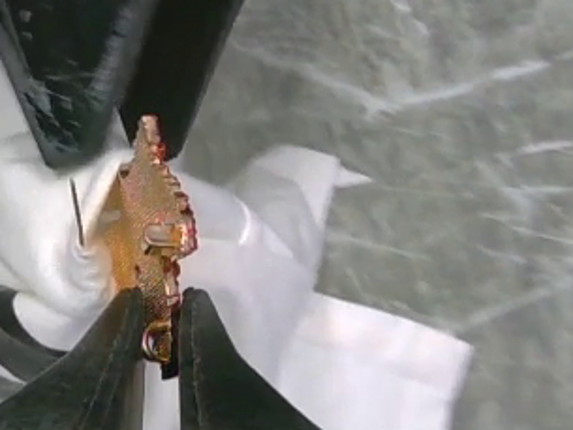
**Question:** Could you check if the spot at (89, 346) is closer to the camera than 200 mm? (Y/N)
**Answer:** Y

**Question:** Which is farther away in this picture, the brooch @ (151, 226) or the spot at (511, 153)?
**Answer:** The spot at (511, 153), by depth.

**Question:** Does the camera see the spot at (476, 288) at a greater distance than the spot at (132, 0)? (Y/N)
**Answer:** Y

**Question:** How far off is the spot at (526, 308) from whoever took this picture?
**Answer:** Maybe 378 mm.

